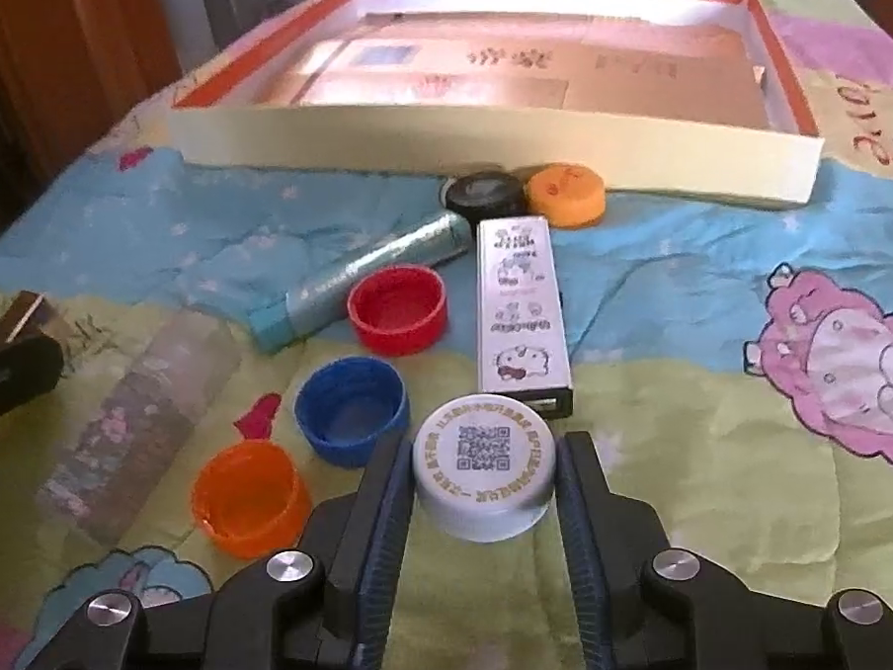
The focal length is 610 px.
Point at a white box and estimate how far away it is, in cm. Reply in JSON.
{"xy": [525, 362], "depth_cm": 16.3}
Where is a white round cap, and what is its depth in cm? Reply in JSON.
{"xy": [480, 455], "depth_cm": 11.8}
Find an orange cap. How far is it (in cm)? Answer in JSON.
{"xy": [250, 495], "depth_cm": 14.4}
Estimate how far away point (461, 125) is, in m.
0.24
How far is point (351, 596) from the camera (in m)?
0.07
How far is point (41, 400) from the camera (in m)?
0.17
